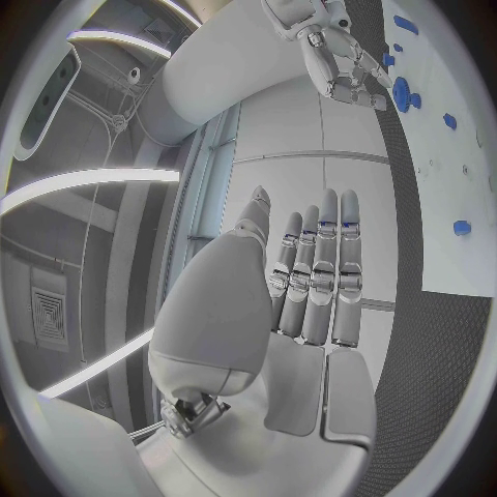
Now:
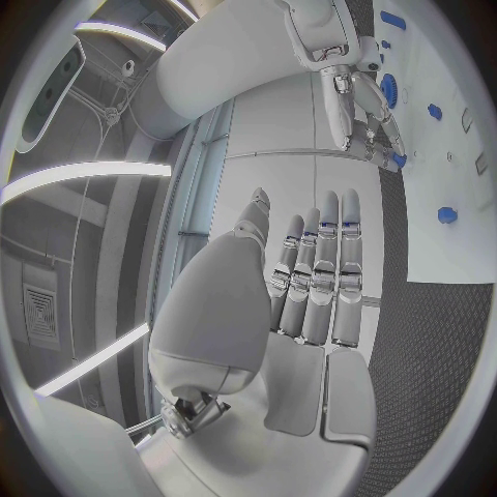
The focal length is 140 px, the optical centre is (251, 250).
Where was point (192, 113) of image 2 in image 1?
[198, 118]
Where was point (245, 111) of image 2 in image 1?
[252, 115]
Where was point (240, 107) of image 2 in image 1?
[247, 111]
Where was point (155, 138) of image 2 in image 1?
[163, 144]
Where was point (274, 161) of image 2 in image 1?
[283, 164]
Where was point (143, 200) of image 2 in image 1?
[152, 205]
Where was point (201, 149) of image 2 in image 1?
[208, 154]
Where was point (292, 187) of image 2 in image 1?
[301, 190]
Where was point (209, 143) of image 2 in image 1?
[217, 148]
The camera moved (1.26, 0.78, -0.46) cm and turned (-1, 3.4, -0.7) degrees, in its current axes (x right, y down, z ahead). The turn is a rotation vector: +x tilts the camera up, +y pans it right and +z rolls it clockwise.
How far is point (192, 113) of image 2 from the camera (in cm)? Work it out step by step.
Match in image 1: (198, 118)
Lens distortion: too large to triangulate
Estimated depth ≈ 137.1 cm
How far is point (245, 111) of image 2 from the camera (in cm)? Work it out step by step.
Match in image 1: (252, 115)
Lens distortion: small
Without the rotation = (252, 115) rotated by (1, -3.4, 0.7) degrees = (245, 110)
Disparity in y = 110 - 111 = -1 px, too small to triangulate
Estimated depth ≈ 122.6 cm
